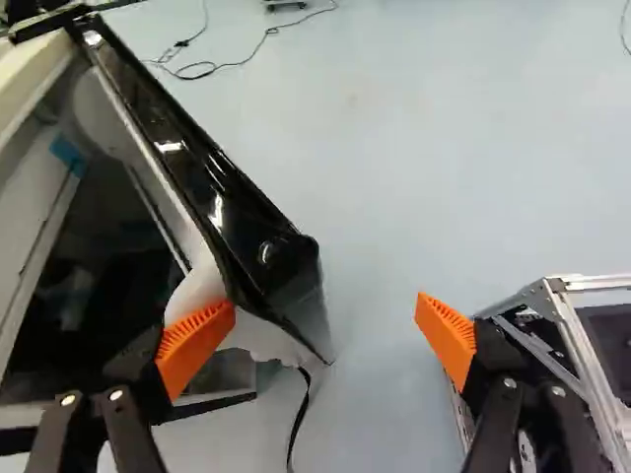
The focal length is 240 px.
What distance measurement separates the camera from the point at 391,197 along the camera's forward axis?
112.2 centimetres

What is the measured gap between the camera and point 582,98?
145.8cm

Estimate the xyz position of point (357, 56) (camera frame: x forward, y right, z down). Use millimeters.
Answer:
(1812, 249, -1470)

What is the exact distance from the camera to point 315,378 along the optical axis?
75.9 cm

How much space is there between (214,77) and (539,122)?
7.237 feet

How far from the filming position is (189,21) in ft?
7.716

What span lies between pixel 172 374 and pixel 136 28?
3.771 meters

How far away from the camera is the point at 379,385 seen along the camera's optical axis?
0.748 metres

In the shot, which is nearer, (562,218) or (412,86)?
(562,218)

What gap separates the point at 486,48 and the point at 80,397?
8.930 ft

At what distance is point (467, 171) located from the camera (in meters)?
1.186

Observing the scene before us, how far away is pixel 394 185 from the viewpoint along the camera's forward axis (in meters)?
1.158

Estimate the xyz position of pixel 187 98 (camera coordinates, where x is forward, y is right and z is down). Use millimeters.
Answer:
(1638, -966, -1041)

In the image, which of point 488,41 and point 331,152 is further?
point 488,41

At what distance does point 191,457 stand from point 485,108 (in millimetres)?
2143

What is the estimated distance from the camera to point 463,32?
77.09 inches

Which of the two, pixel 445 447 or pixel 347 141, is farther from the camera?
pixel 347 141
